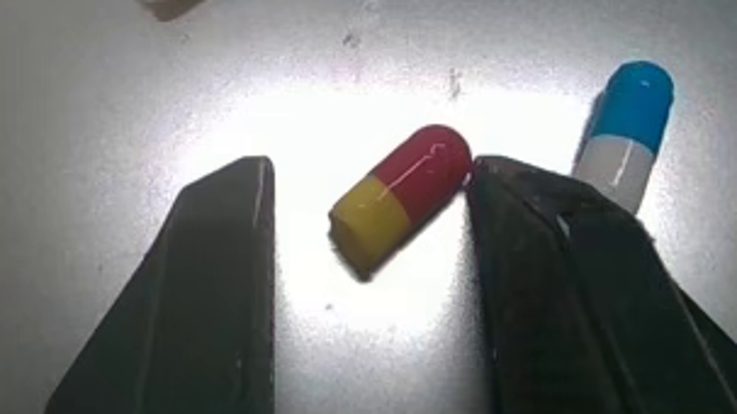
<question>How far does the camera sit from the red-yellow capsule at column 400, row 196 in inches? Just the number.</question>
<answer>4</answer>
